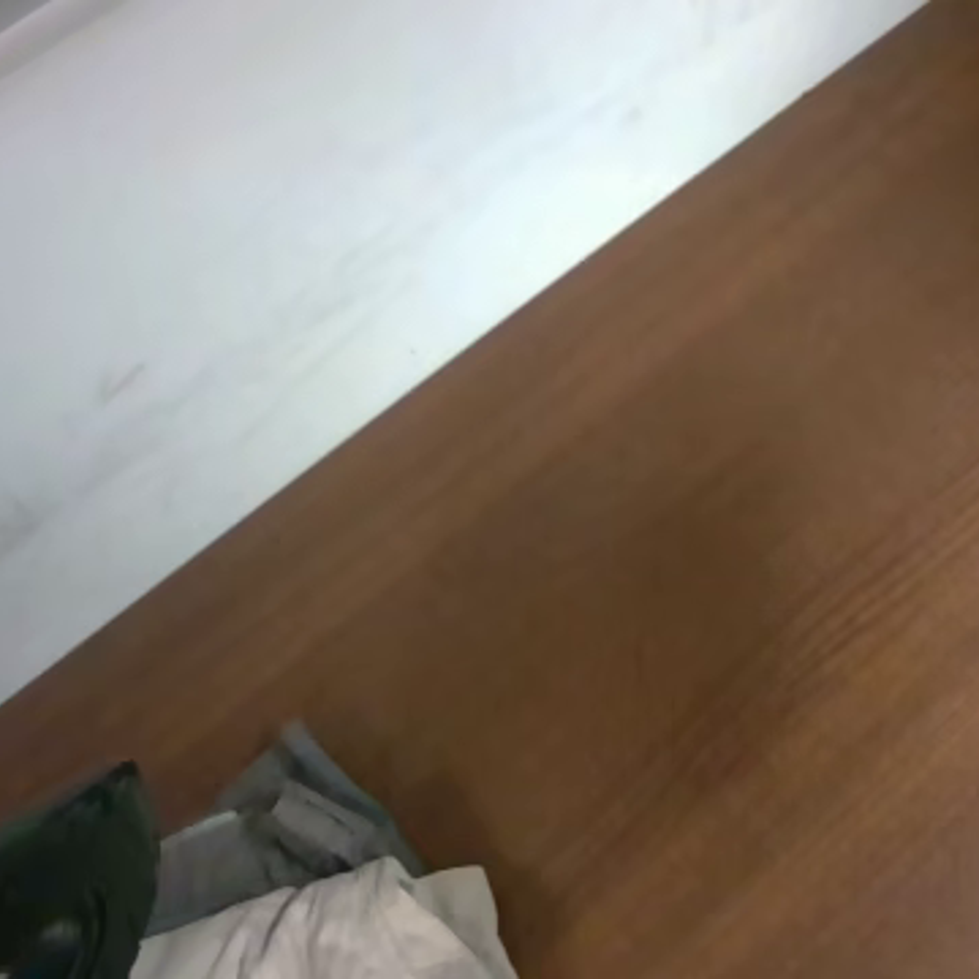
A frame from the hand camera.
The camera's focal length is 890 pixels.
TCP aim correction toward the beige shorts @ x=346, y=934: 5.1 in to the left, 13.6 in down
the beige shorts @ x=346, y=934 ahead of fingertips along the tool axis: 9.7 in
